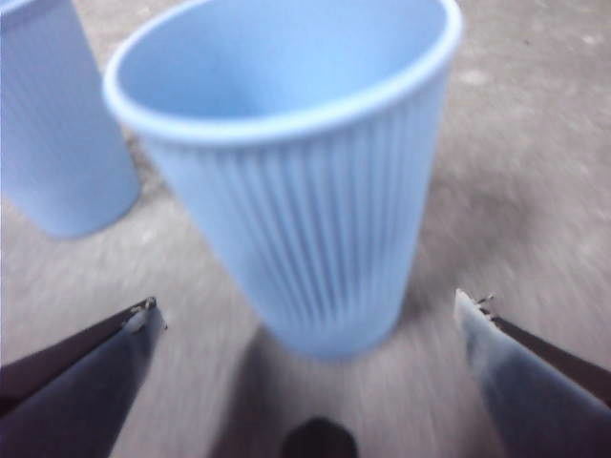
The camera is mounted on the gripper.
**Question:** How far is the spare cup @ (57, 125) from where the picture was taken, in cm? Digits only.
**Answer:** 18.0

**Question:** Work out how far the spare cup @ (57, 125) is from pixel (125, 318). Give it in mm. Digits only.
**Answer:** 112

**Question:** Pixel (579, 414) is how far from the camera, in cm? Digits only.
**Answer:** 8.4

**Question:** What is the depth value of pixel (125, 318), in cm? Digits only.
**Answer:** 11.1

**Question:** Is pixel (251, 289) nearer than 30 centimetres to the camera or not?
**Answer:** Yep.

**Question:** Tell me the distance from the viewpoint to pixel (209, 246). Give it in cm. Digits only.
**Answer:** 20.8

